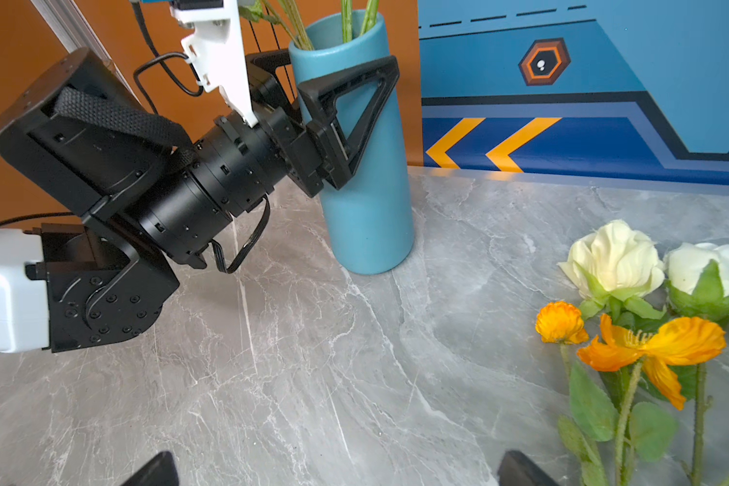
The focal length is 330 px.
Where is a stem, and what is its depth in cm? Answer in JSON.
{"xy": [637, 368], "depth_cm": 21.3}
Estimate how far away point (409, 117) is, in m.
0.46
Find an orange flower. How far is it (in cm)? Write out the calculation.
Position in the image: (559, 323)
Edges: (562, 301), (562, 342)
Size in the image = 342 - 301 = 41 px
True size ≈ 3.3 cm
Distance from the camera = focal length * true size / size in the image = 330 * 3.3 / 41 = 26.6 cm
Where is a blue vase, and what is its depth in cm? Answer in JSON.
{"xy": [366, 210], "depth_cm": 30.7}
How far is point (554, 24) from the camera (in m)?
0.33
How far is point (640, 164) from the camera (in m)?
0.38
